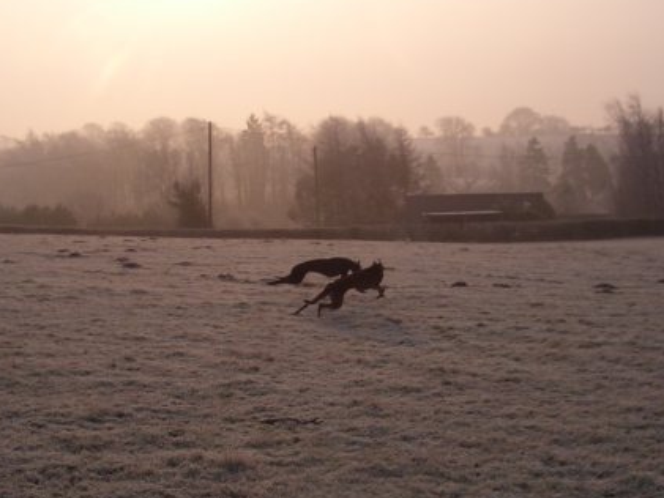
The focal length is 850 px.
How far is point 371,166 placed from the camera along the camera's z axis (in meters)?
63.8

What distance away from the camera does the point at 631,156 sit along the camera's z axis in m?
70.6

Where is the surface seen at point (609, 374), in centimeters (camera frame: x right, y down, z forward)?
(237, 107, 721)

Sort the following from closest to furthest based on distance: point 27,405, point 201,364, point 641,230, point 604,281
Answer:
point 27,405 < point 201,364 < point 604,281 < point 641,230

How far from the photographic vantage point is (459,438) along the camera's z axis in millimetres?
5506

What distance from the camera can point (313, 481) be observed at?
481 centimetres

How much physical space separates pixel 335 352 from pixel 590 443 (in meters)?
3.04

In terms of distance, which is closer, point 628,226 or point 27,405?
point 27,405

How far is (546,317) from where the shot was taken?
10071mm

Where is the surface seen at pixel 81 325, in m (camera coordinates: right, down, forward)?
(-2.64, 0.81, 8.89)

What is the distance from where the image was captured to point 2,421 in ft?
19.0

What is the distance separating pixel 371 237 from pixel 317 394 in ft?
77.5

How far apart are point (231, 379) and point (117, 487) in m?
2.28

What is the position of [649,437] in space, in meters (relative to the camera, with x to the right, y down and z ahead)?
(2.08, 1.24, 5.53)

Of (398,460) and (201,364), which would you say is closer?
(398,460)

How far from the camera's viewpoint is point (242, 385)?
6.76 metres

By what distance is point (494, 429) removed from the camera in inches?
225

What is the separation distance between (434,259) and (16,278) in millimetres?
8935

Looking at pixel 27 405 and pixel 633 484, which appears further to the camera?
pixel 27 405

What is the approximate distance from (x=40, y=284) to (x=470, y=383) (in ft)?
23.0

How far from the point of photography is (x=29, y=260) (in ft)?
48.3

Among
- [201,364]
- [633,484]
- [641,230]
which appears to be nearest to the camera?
[633,484]

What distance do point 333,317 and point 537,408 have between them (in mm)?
3983
